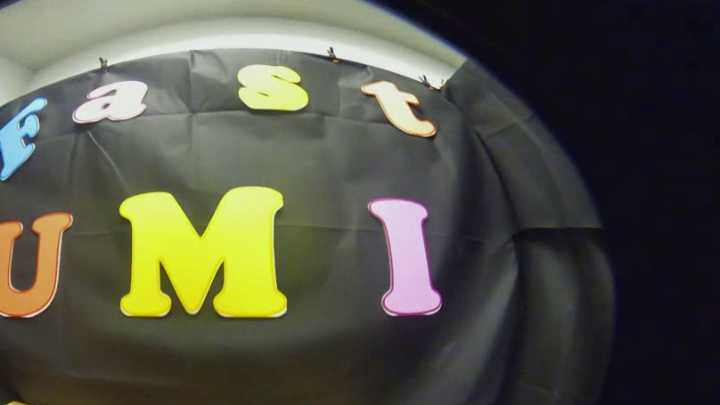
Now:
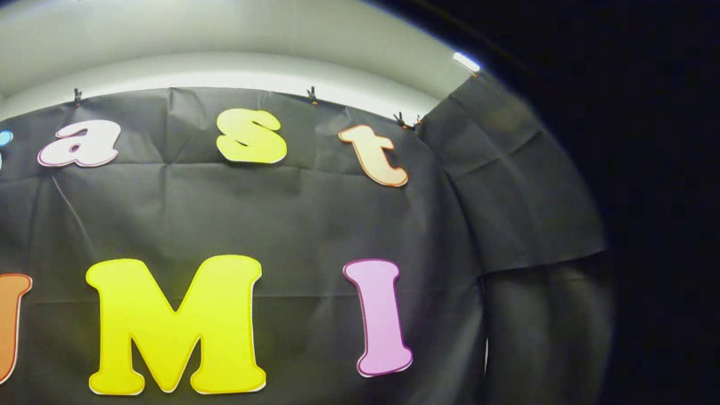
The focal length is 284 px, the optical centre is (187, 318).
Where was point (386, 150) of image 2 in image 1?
[411, 104]
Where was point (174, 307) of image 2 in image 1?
[199, 233]
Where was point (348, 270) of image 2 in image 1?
[374, 207]
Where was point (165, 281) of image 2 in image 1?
[191, 210]
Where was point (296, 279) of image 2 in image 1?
[319, 211]
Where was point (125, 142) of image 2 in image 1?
[152, 98]
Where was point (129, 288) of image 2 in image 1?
[158, 217]
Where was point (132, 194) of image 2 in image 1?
[161, 139]
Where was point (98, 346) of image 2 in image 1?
[129, 270]
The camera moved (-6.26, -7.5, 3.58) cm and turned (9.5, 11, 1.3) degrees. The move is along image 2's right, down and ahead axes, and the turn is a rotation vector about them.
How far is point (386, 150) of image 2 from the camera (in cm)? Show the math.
Match in image 1: (411, 104)
Lens distortion: too large to triangulate
Depth by eye ~ 58.4 cm
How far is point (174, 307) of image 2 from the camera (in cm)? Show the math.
Match in image 1: (199, 233)
Lens distortion: too large to triangulate
Depth by eye ~ 55.5 cm
